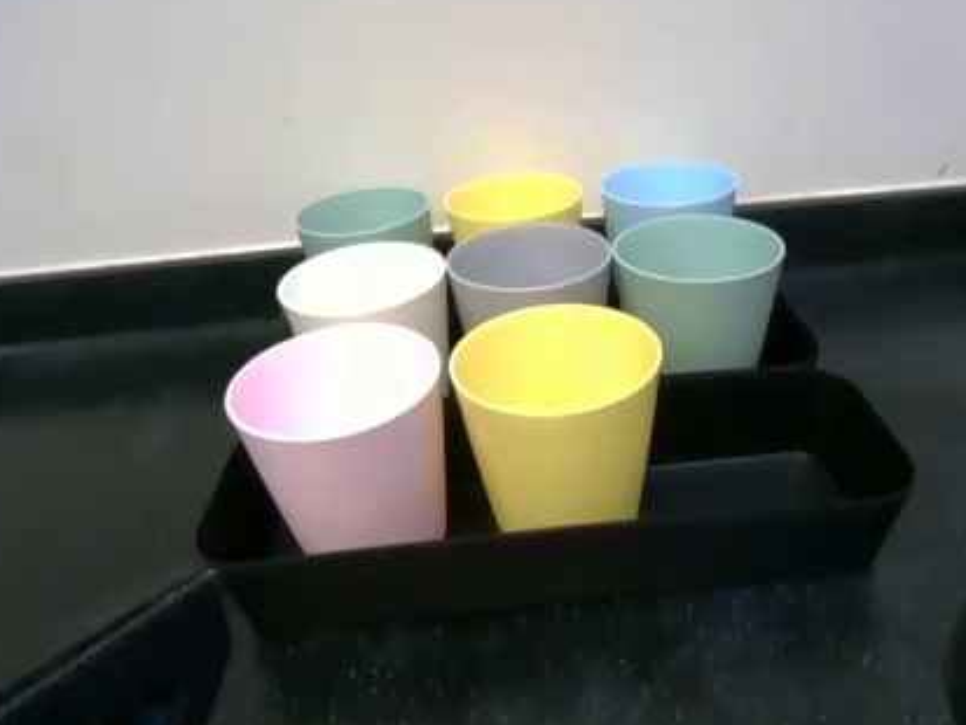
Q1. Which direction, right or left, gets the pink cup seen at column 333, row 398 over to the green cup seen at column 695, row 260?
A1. right

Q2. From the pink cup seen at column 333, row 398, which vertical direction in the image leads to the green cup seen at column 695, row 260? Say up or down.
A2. up

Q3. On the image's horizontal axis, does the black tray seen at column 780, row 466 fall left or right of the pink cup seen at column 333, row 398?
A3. right

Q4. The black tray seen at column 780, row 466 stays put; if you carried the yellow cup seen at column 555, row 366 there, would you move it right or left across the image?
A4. right

